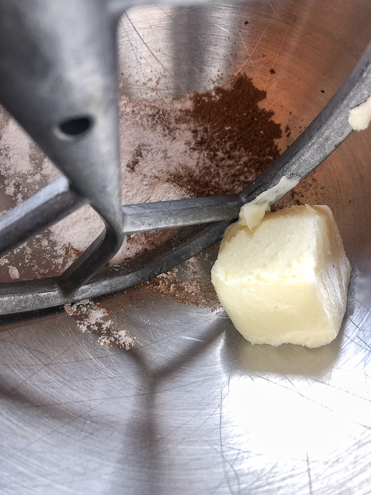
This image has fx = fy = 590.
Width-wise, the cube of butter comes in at 2 inches.
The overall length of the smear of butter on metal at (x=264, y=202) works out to 1 inch.
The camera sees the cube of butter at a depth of 8 inches.
